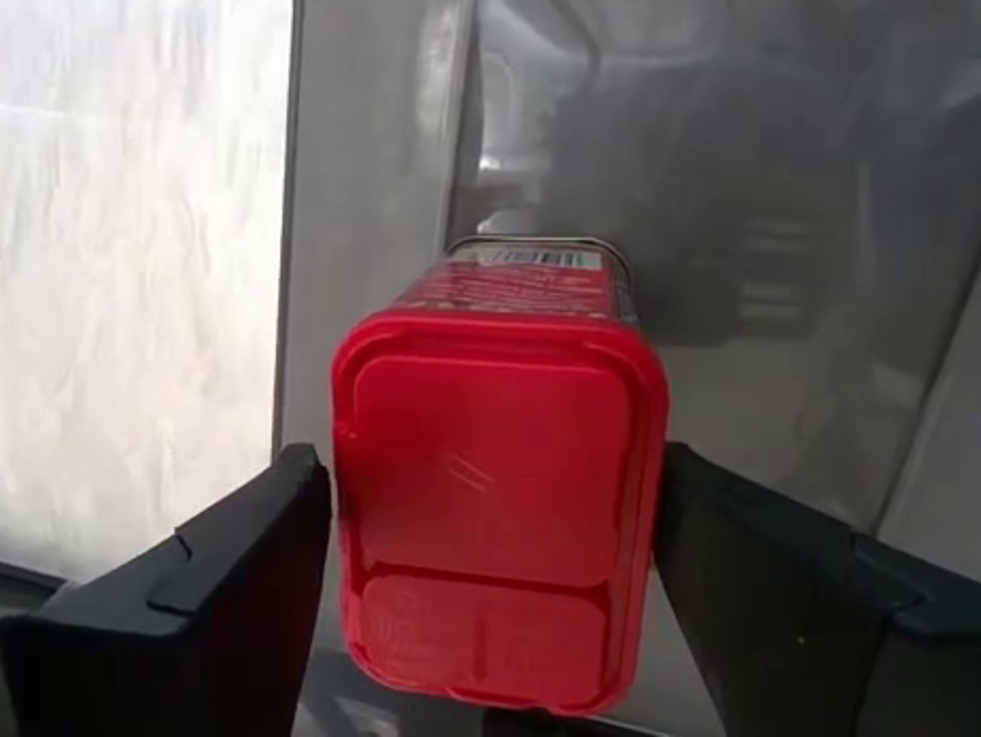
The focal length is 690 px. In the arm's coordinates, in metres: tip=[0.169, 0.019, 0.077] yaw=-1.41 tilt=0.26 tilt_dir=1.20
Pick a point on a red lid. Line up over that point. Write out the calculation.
Red lid: at (504, 406)
Where the gripper would land: (486, 482)
Offset right in the picture ≈ 0.004 m
Offset up in the picture ≈ 0.017 m
Picture right, in the arm's axes = (cos(yaw), sin(yaw)) = (cos(-1.41), sin(-1.41)) = (0.160, -0.987)
Picture up, in the arm's axes = (-sin(yaw), cos(yaw)) = (0.987, 0.160)
Move = offset right · picture right + offset up · picture up = 0.004 · (0.160, -0.987) + 0.017 · (0.987, 0.160) = (0.017, -0.001) m
Goal = tip + move = (0.169, 0.019) + (0.017, -0.001) = (0.186, 0.018) m
Length of the move = √(0.017² + (-0.001)²) = 0.017 m
Lined up before moving (within 0.02 m)? 0.017 < 0.02, so yes
